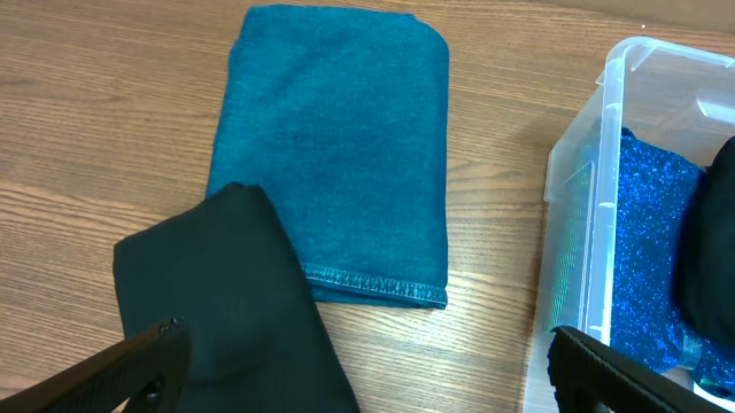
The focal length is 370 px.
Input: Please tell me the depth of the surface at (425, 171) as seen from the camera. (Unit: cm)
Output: Its depth is about 32.7 cm.
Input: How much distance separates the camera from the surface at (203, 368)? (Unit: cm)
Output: 27.1 cm from the camera.
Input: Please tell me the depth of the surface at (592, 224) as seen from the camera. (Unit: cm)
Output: It's roughly 24.4 cm from the lens.
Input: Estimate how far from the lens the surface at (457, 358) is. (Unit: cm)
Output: About 32.9 cm.
